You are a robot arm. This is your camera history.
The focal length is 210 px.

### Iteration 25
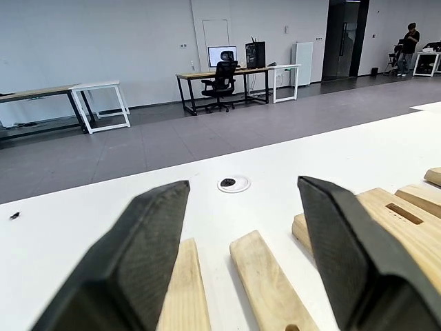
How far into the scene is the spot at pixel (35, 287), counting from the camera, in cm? 23.2
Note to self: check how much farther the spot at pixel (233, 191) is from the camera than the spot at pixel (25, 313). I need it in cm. 15.4

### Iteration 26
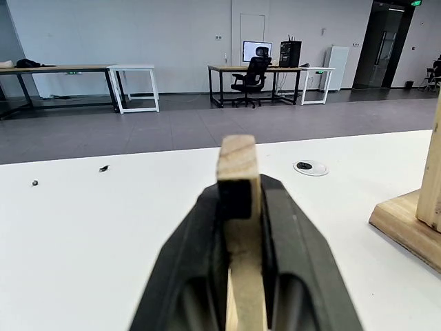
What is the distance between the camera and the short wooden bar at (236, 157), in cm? 7.3
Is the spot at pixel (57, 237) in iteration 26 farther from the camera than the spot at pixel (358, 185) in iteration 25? No
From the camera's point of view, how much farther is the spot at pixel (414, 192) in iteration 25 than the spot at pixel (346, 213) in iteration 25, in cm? 22.7
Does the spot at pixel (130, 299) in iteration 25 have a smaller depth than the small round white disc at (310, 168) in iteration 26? Yes
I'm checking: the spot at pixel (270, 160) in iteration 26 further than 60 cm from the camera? No
